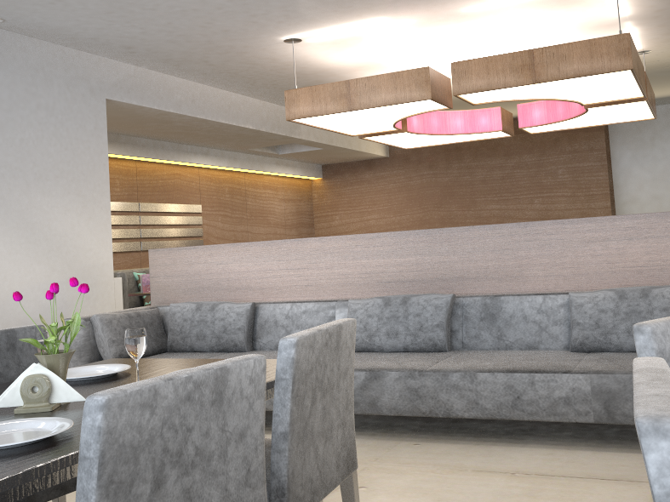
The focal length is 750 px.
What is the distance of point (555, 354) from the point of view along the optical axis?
3687mm

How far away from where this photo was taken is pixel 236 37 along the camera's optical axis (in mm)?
5392

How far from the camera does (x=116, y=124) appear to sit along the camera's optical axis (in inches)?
269

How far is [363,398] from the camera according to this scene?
12.0 feet

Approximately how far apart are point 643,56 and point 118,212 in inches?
207

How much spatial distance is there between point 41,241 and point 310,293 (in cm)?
189

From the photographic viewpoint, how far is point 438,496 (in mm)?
2830

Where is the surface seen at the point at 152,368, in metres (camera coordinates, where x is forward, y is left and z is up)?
(2.14, 0.51, -0.33)

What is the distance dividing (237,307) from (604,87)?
2.85 meters

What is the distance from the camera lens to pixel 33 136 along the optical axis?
5.08m

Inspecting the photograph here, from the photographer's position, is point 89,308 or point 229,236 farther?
point 229,236

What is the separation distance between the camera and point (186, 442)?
1.18 metres

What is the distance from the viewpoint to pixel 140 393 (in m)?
1.09

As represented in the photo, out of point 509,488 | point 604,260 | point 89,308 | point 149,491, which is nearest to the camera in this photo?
point 149,491

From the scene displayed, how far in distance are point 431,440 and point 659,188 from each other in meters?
7.28

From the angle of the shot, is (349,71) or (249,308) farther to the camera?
(349,71)

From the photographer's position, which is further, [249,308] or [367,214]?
[367,214]

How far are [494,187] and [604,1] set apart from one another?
16.9ft

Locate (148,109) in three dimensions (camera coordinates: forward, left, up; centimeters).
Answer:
(622, 155, 118)

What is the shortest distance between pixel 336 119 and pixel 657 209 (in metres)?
5.77

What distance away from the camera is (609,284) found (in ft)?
12.9

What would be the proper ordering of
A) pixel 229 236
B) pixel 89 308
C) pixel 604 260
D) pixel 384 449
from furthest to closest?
1. pixel 229 236
2. pixel 89 308
3. pixel 604 260
4. pixel 384 449

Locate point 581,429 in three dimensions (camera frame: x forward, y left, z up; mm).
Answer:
(3614, -1174, -845)
